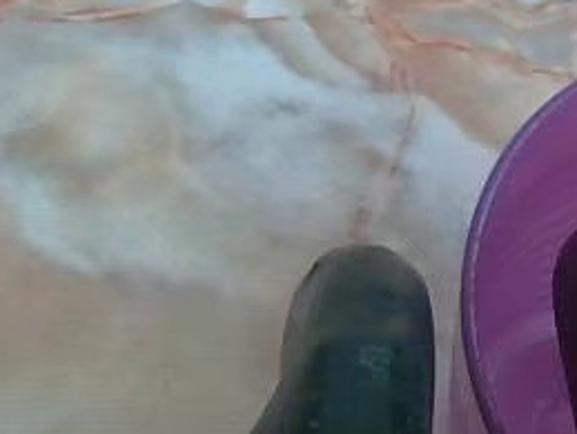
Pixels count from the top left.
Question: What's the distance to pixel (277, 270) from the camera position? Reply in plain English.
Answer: Seen from the camera, pixel (277, 270) lies at a depth of 19.5 cm.

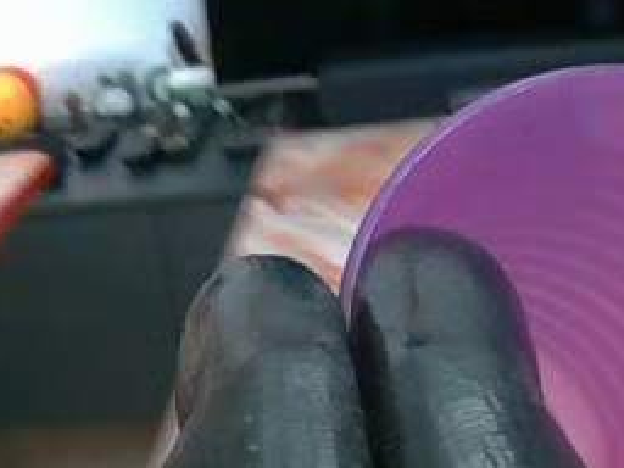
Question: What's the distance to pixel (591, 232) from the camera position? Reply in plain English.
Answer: Seen from the camera, pixel (591, 232) lies at a depth of 14.3 cm.

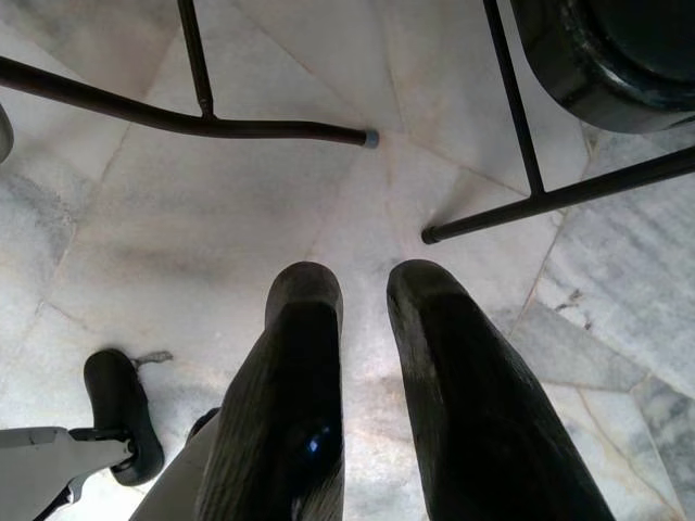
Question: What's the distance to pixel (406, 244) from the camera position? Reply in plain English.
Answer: Seen from the camera, pixel (406, 244) lies at a depth of 65.6 cm.

